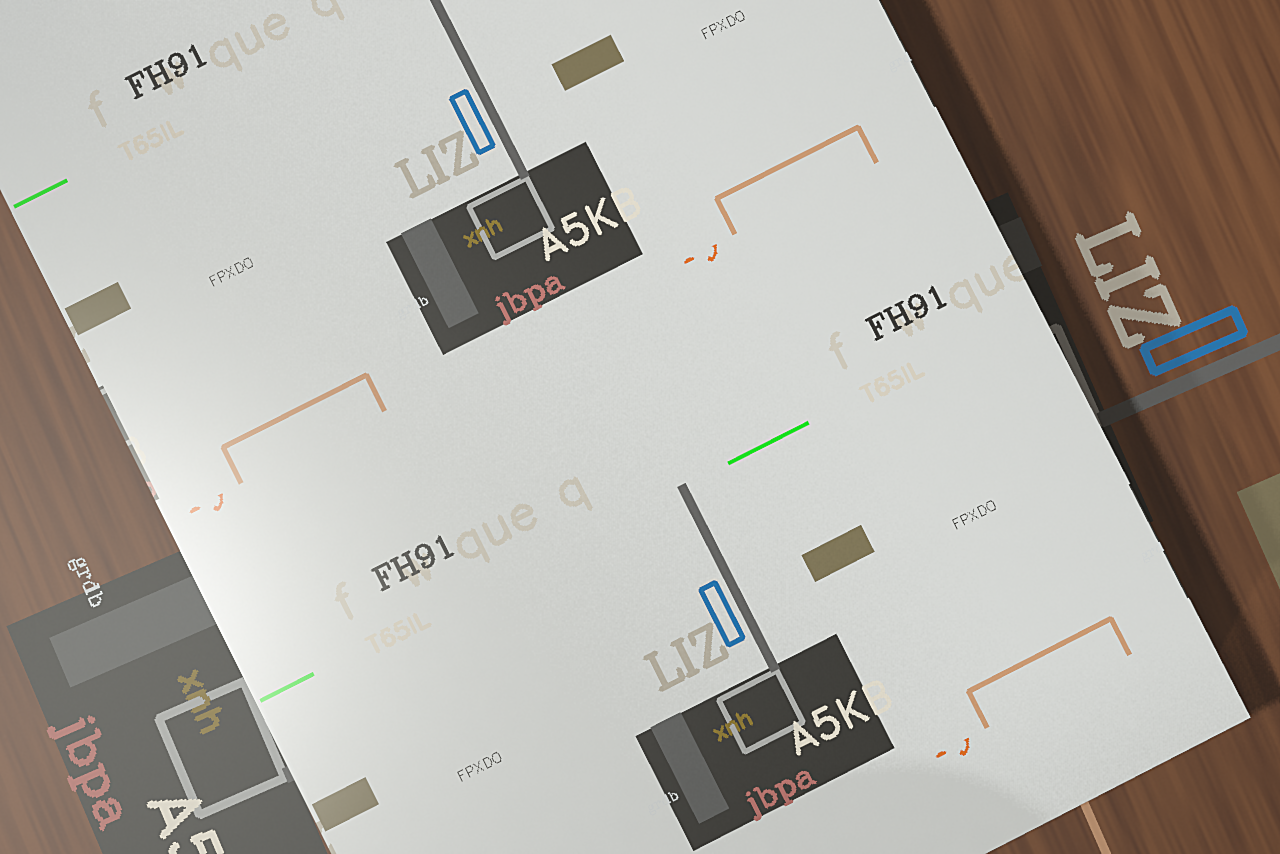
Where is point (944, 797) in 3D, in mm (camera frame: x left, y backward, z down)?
(-56, -430, 68)

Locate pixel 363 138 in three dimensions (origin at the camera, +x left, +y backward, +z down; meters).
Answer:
(0.051, -0.435, -0.053)

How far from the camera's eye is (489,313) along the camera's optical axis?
0.433 m

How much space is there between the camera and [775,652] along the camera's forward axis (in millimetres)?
431

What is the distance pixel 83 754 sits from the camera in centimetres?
46.2

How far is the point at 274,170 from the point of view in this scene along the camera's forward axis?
434 millimetres

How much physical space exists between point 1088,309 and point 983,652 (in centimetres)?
7.8

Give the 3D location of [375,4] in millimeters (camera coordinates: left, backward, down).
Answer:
(49, -436, -78)

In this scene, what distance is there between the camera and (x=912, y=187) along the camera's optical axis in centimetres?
43.5

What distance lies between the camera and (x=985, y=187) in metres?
0.468

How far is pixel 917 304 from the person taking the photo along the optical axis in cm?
43.4

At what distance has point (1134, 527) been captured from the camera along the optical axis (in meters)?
0.432

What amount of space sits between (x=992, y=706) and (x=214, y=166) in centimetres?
17.4

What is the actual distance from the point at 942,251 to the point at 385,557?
0.117 meters

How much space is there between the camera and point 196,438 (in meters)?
0.432

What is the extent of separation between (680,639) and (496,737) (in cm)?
3.8

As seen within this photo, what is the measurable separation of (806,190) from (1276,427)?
0.360 ft

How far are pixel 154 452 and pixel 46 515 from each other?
0.045m
